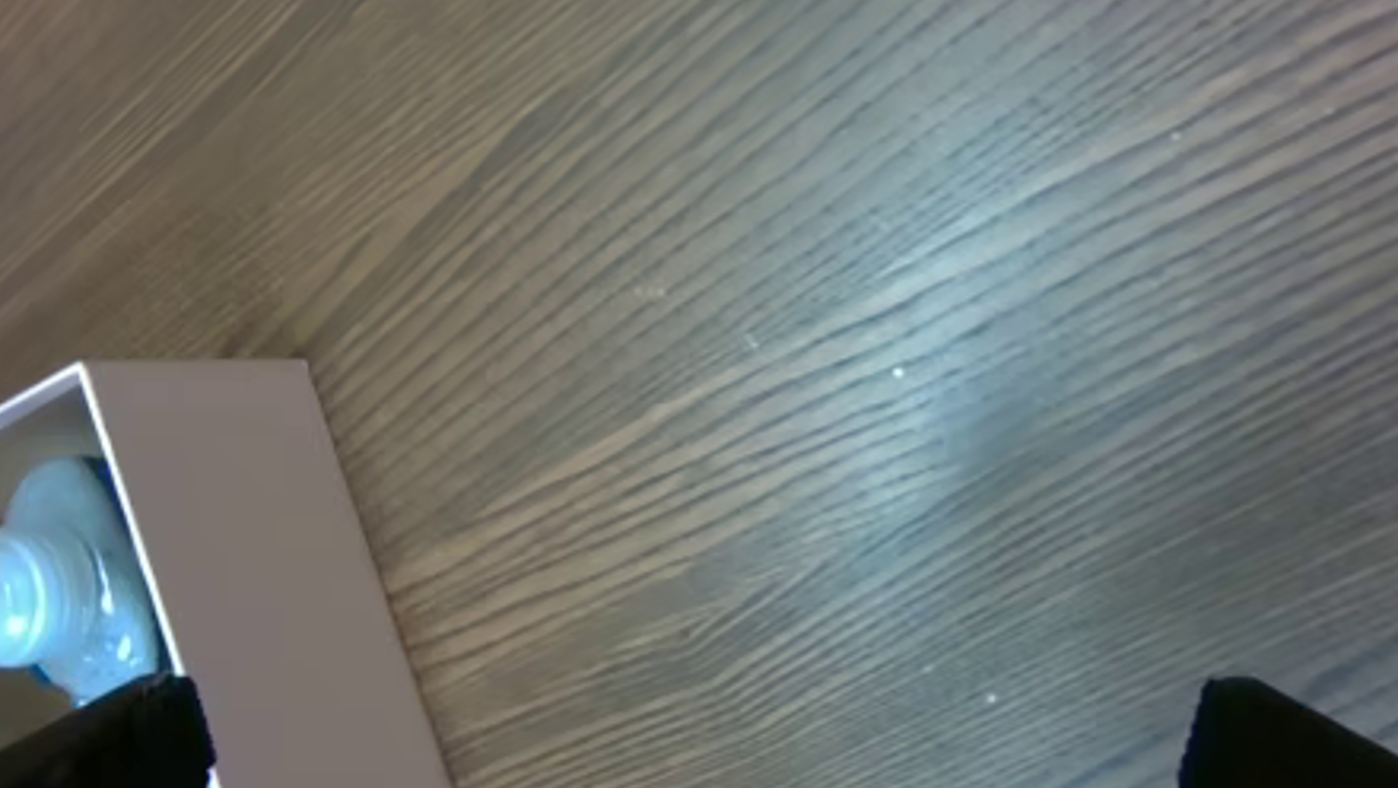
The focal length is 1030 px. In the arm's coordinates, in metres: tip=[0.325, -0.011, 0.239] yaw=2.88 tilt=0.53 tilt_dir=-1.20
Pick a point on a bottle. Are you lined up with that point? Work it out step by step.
Bottle: at (36, 602)
Going straight down, the gripper lands at: (942, 467)
Gap right in the picture ≈ -0.249 m
Gap up in the picture ≈ -0.039 m
Picture right, in the arm's axes = (cos(yaw), sin(yaw)) = (cos(2.88), sin(2.88)) = (-0.966, 0.259)
Picture up, in the arm's axes = (-sin(yaw), cos(yaw)) = (-0.259, -0.966)
Move = gap right * picture right + gap up * picture up = -0.249 * (-0.966, 0.259) + (-0.039) * (-0.259, -0.966) = (0.251, -0.027) m
New position = tip + move = (0.325, -0.011) + (0.251, -0.027) = (0.576, -0.038) m
Length of the move = sqrt(0.251^2 + (-0.027)^2) = 0.252 m
Lined up (within 0.02 m)? 0.252 >= 0.02, so no
